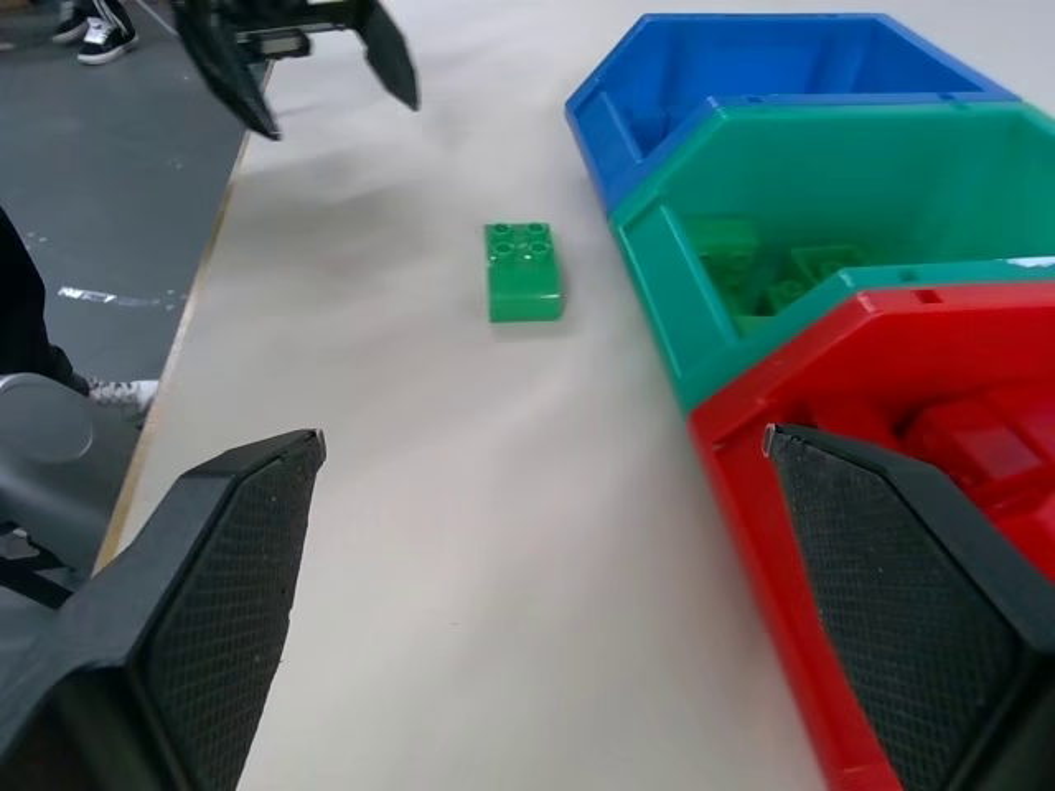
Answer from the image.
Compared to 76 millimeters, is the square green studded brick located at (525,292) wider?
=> no
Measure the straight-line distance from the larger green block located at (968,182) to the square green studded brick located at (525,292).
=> 201 millimeters
